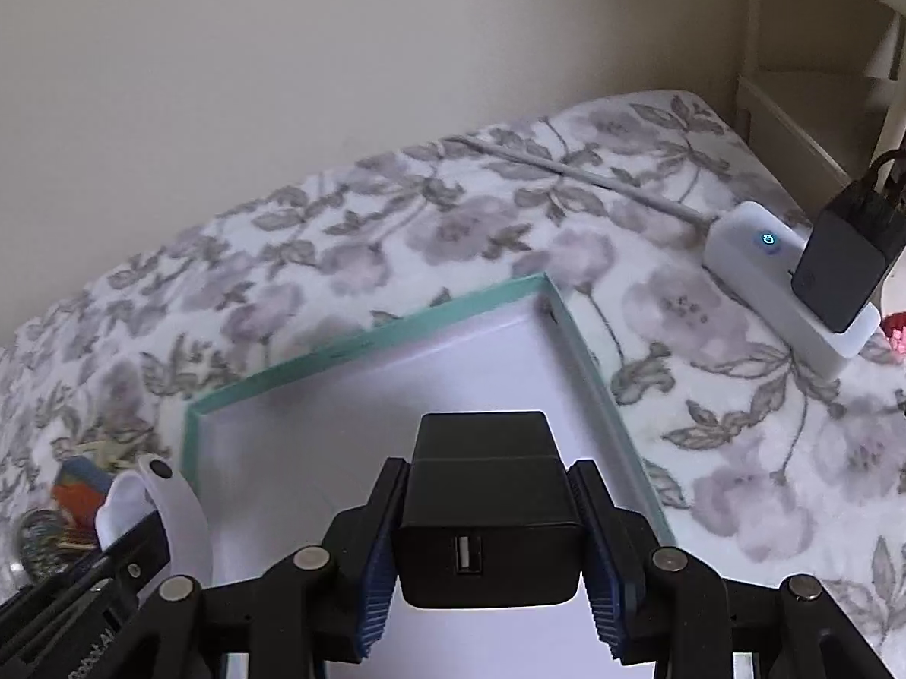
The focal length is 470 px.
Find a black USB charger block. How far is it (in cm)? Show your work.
Position in the image: (488, 519)
Edge pixels: (403, 513), (577, 508)
Size in the image = sqrt((577 - 403)^2 + (513 - 508)^2) = 174 px
Real size ≈ 3.7 cm
Depth = focal length * real size / size in the image = 470 * 3.7 / 174 = 10.0 cm
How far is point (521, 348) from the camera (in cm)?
26.0
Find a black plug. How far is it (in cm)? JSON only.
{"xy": [849, 261], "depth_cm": 16.4}
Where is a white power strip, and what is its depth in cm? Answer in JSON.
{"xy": [780, 284], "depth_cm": 22.2}
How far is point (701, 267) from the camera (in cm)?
26.9
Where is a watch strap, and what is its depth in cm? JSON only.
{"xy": [172, 512], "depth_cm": 13.3}
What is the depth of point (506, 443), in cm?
12.3
